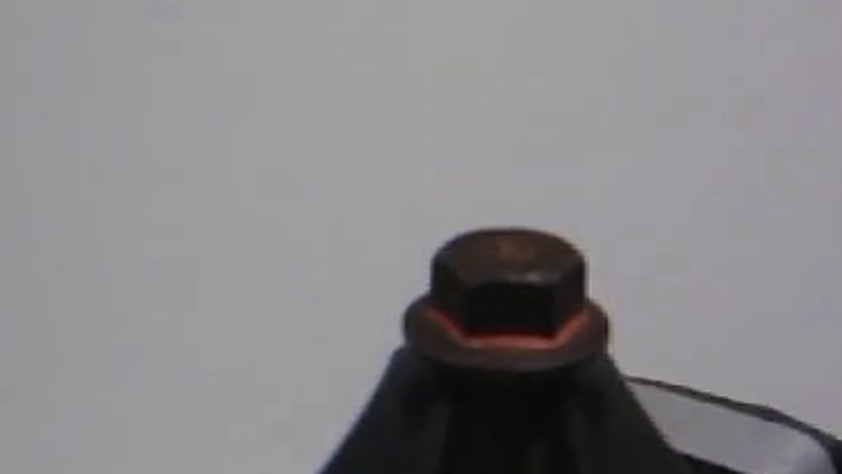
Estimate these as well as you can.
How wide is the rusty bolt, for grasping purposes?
About 0.015 m.
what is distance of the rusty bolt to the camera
That's 0.105 m.
